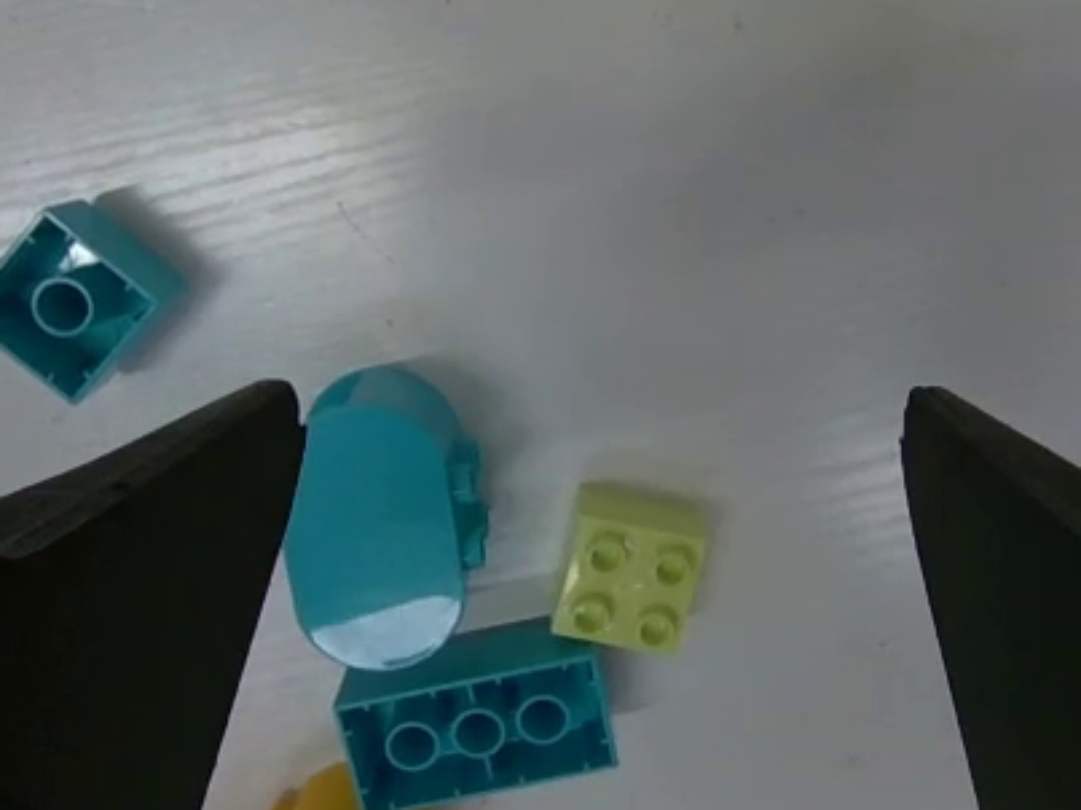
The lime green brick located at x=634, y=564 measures three centimetres across.
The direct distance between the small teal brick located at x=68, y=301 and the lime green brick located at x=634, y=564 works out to fourteen centimetres.
